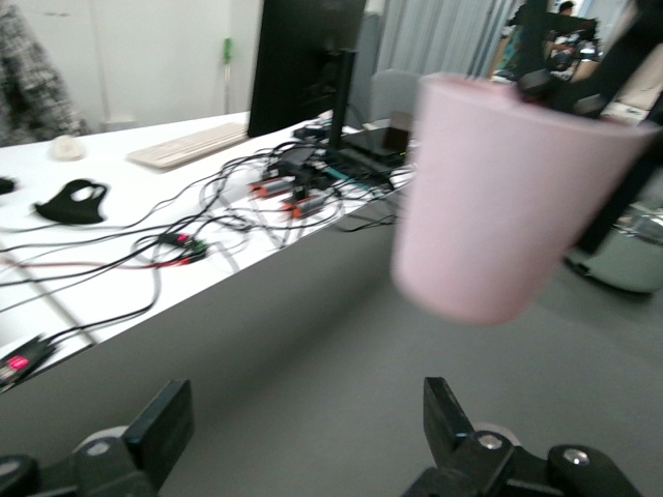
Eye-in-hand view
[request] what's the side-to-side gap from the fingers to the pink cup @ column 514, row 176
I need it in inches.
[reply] Right: 3.4 in.
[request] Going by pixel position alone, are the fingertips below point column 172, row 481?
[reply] No.
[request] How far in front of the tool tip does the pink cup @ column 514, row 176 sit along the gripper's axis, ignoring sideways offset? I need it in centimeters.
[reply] 1.2 cm.
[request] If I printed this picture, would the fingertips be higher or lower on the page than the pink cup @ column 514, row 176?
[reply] Lower.
